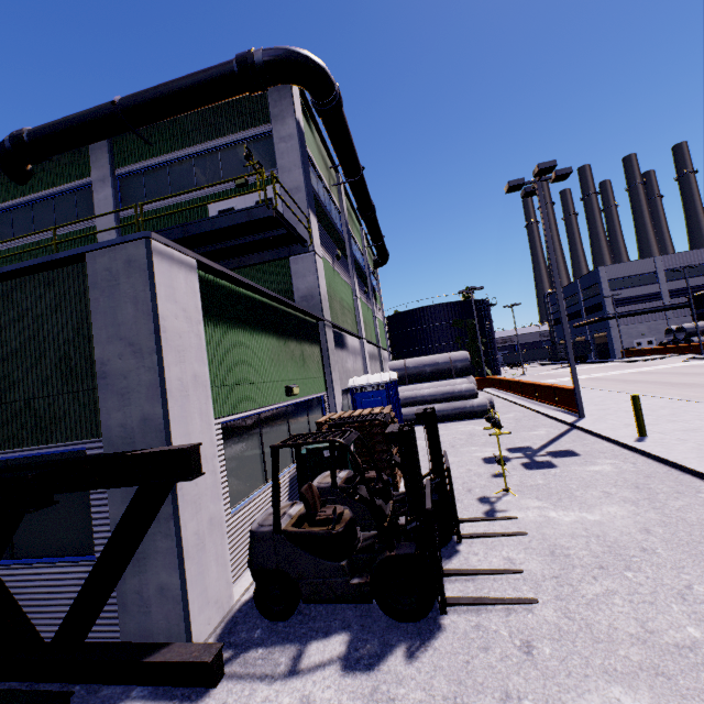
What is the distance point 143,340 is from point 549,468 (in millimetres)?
9366

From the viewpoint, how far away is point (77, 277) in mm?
4871

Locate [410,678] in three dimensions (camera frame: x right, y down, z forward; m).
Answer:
(0.57, 3.17, 3.42)

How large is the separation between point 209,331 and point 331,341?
719 cm

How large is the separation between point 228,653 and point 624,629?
4319 millimetres

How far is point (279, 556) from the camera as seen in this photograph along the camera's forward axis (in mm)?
4578

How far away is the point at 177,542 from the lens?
164 inches

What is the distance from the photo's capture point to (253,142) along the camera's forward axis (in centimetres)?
1348

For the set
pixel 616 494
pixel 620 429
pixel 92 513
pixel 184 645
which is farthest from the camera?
pixel 620 429

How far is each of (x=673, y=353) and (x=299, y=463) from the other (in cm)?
5646

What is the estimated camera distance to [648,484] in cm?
708

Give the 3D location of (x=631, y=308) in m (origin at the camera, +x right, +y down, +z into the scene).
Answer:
(44.71, -6.94, 56.22)

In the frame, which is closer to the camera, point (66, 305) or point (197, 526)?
point (197, 526)

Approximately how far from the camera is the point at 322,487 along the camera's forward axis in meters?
6.21

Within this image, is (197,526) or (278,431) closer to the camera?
(197,526)

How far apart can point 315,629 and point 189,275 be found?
4965 mm

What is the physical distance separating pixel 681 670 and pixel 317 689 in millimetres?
3303

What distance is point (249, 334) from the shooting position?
7.14 metres

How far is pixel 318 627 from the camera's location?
432 cm

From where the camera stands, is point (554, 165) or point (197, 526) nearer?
point (197, 526)

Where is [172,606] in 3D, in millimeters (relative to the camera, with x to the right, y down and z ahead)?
(-2112, 2990, 4133)

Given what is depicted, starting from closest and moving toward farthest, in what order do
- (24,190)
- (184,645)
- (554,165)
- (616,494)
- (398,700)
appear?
(398,700) → (184,645) → (616,494) → (554,165) → (24,190)

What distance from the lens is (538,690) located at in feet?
10.2
